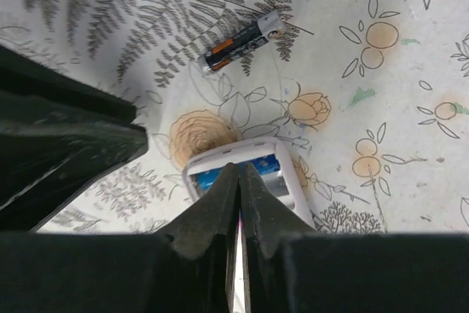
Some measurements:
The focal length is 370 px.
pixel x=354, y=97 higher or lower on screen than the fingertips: Higher.
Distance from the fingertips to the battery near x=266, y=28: 2.4 inches.
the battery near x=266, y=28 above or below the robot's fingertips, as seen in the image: Above.
